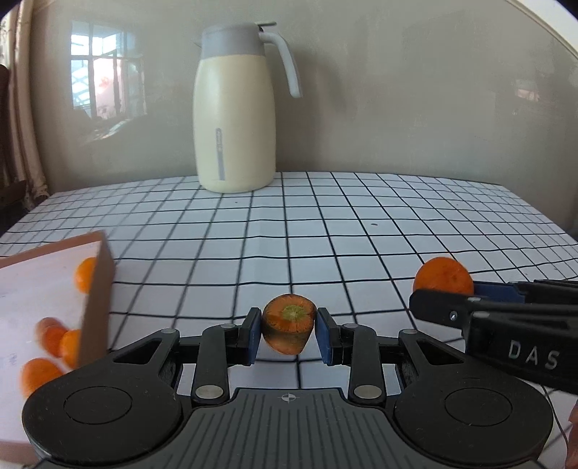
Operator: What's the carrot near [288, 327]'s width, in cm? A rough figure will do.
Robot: 3 cm.
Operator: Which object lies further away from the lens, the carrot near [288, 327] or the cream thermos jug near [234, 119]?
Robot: The cream thermos jug.
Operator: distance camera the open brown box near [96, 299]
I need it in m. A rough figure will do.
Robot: 0.16 m.
